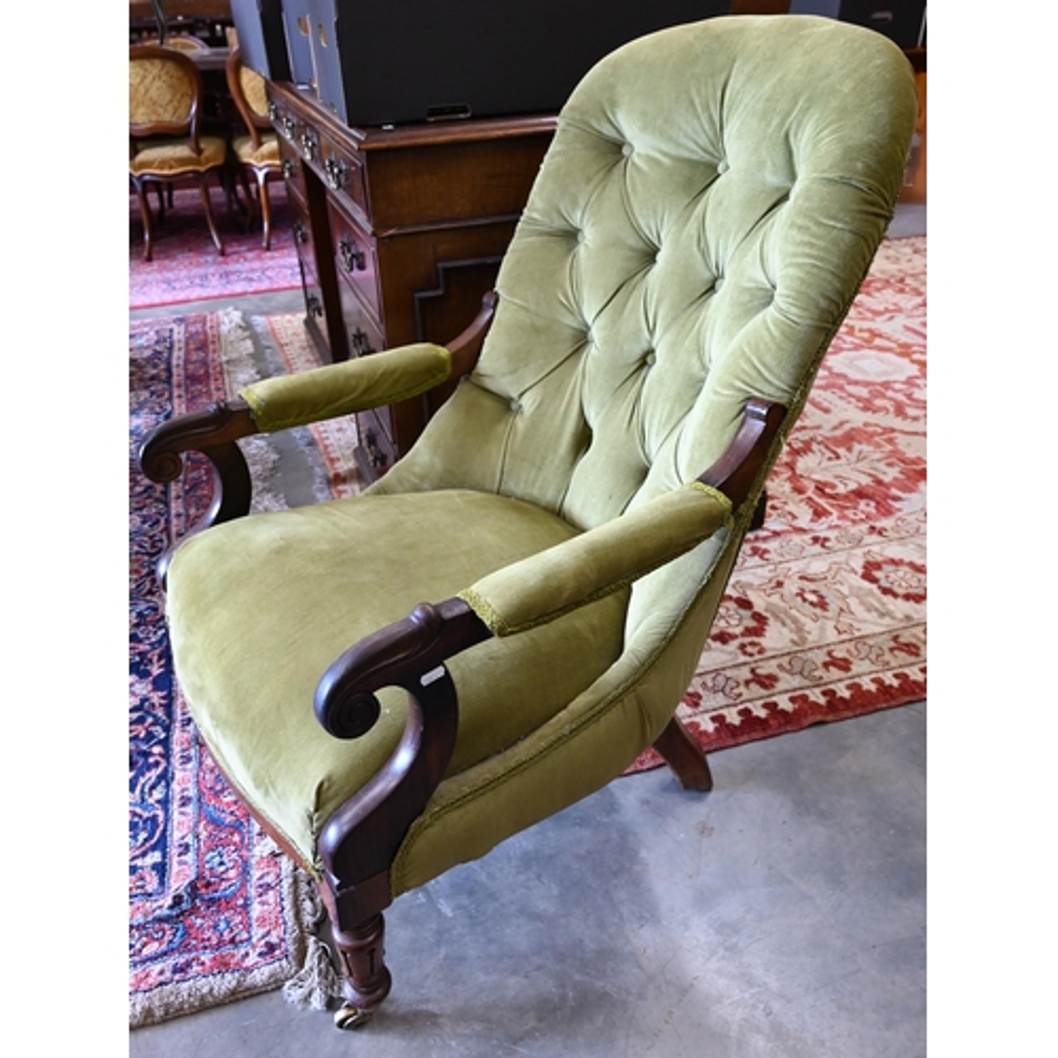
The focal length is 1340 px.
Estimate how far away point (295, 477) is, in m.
2.863
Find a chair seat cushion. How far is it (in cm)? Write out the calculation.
Pixel: (341, 597)
Edge pixels: (180, 678), (625, 593)
Size in the image = √((625 − 180)² + (678 − 593)²) = 453 px
Physical size ≈ 53.8 cm
Depth = focal length × physical size / size in the image = 1340 × 53.8 / 453 = 159.1 cm
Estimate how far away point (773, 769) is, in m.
2.000
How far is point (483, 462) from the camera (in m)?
1.954
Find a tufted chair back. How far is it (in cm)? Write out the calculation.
Pixel: (678, 265)
Edge pixels: (504, 494), (851, 28)
Size in the image = √((851 − 504)² + (494 − 28)²) = 581 px
Physical size ≈ 75.5 cm
Depth = focal length × physical size / size in the image = 1340 × 75.5 / 581 = 174.1 cm
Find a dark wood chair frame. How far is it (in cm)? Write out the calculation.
Pixel: (407, 669)
Edge pixels: (337, 1025), (489, 295)
Size in the image = √((489 − 337)² + (1025 − 295)²) = 746 px
Physical size ≈ 80.0 cm
Depth = focal length × physical size / size in the image = 1340 × 80.0 / 746 = 143.7 cm
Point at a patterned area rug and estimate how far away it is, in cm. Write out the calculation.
Pixel: (174, 781)
Edge pixels: (174, 318), (206, 1004)
Size in the image = √((206 − 174)² + (1004 − 318)²) = 687 px
Physical size ≈ 96.8 cm
Depth = focal length × physical size / size in the image = 1340 × 96.8 / 687 = 188.8 cm
